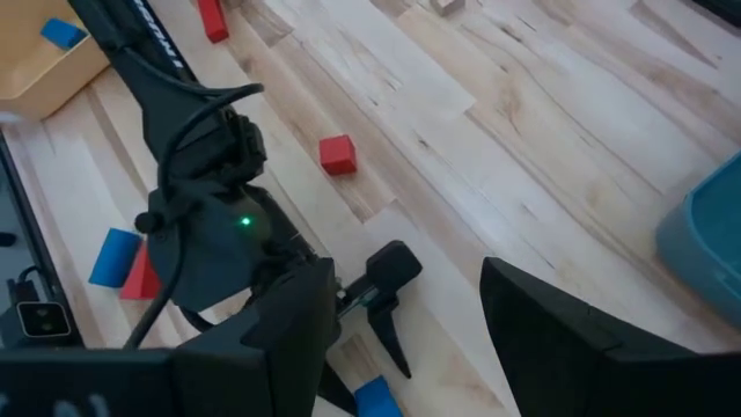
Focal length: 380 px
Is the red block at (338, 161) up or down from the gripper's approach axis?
Down
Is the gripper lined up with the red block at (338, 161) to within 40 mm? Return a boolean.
False
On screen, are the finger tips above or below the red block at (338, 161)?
Below
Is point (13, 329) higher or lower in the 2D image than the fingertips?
Lower
